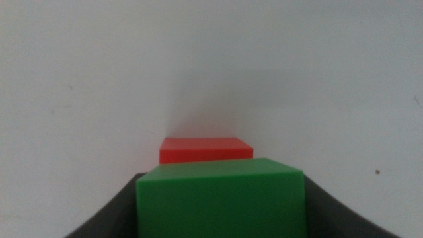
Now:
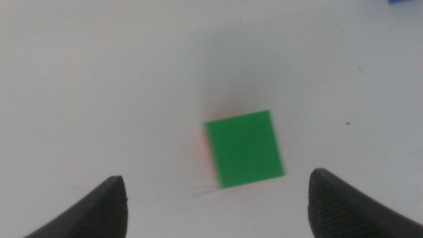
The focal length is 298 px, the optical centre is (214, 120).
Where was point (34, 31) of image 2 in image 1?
out of view
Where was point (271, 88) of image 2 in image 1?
[273, 85]
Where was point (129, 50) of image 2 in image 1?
out of view
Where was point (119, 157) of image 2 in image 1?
[9, 140]
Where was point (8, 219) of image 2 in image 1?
out of view
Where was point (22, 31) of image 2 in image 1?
out of view
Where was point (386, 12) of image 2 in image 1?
out of view
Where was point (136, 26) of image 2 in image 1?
out of view
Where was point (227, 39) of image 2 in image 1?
out of view
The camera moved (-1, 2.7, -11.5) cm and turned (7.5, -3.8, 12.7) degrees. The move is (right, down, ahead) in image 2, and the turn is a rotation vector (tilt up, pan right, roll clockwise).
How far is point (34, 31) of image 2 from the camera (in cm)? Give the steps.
Match in image 1: out of view, so can't triangulate
Estimated depth ≈ 31.6 cm
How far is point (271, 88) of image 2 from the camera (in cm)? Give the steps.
Match in image 1: (273, 85)
Lens distortion: small
Corrected for the turn = (273, 85) rotated by (-7.5, 3.8, -12.7) degrees = (288, 109)
Shift in y = 109 − 88 = 21 px
Pixels from centre = 109 − 120 = -11 px
Depth = (focal length × move down − pixels from centre × move ahead) ÷ shift = (298 × 2.7 − (-11) × (-11.5)) ÷ 21 = (804.6 − 126.5) ÷ 21 = 678.1 ÷ 21 = 32.3 cm
